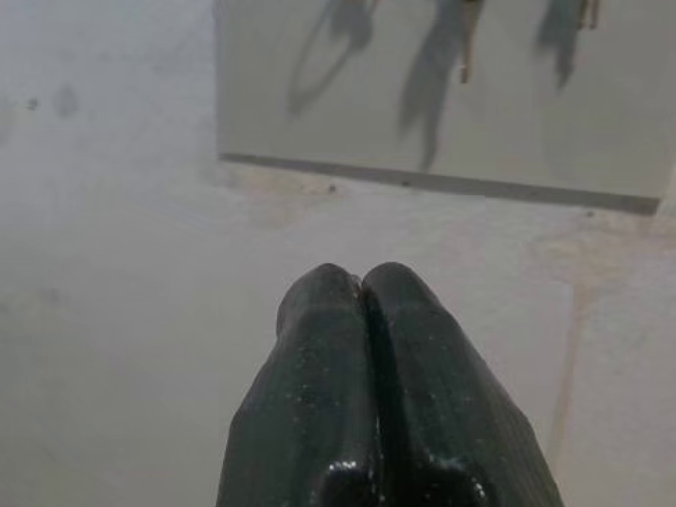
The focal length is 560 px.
Query: Of the point at (173,244) and the point at (597,207), which is a longer way from the camera? Tell me briefly.
Result: The point at (173,244) is deeper.
Query: Which of the point at (241,39) or the point at (31,75) is the shorter distance from the camera? Tell me briefly.
Result: The closer one is the point at (241,39).
Query: How far away from the viewer does the panel near (474,83) sit? Tell me briefly.
Result: Somewhere near 0.340m.
Query: Give the depth of the point at (178,14) relative to the camera. Tell me briefly.
Result: The depth is 0.395m.
Query: Need to know the nearer one: the point at (396,122) or the point at (180,168). Tell me briefly.
Result: The point at (396,122) is nearer the lens.
